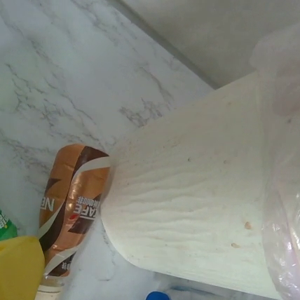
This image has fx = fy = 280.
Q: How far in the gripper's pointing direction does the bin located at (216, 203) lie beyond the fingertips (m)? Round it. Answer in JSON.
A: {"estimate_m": 0.11}
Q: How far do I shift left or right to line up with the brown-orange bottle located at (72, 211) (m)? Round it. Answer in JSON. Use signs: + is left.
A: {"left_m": 0.10}
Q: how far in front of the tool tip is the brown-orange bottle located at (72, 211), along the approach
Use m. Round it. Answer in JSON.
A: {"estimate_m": 0.15}
